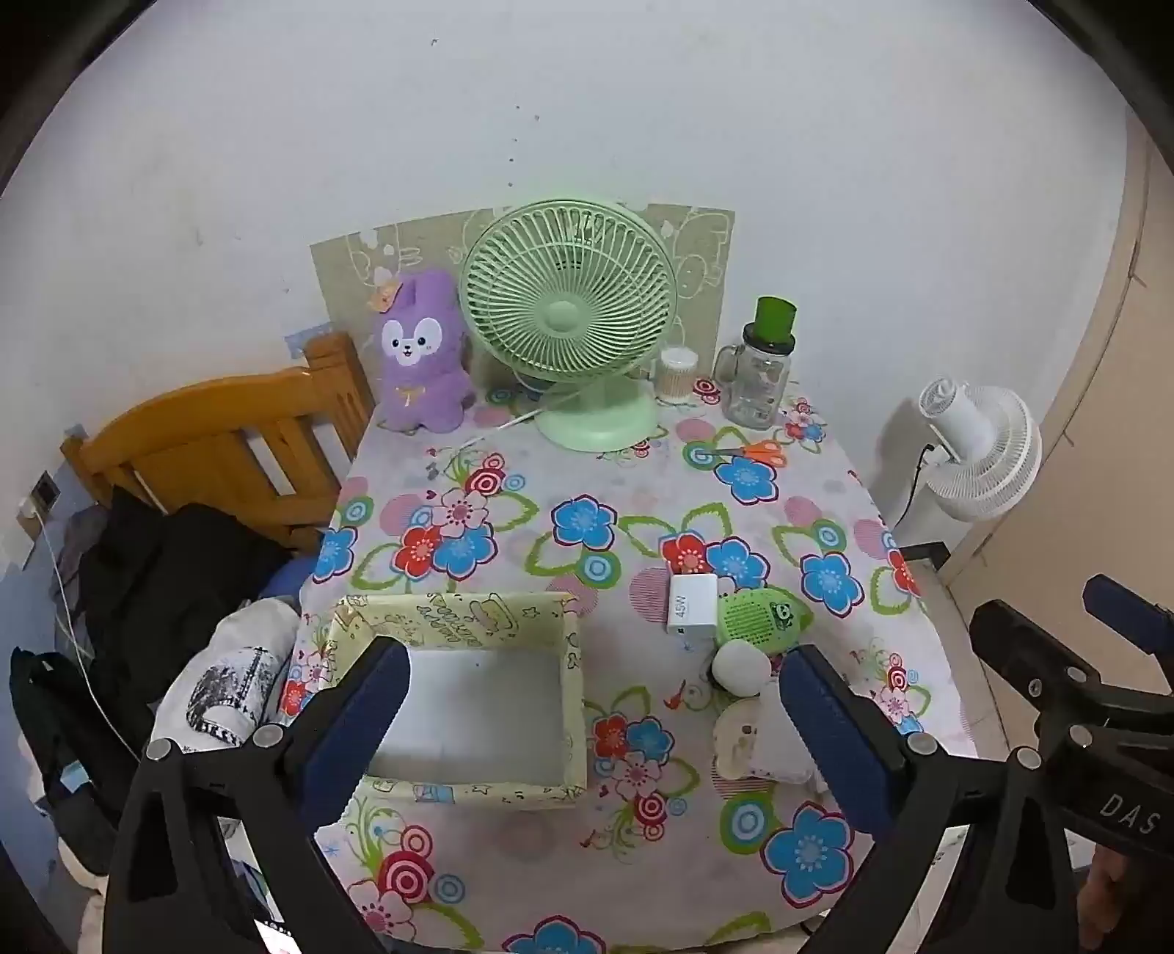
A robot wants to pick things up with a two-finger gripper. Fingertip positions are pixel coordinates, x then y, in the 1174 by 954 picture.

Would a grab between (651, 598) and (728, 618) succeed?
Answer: Yes

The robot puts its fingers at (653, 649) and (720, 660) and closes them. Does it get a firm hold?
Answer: No

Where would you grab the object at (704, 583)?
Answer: [[657, 608], [721, 614]]

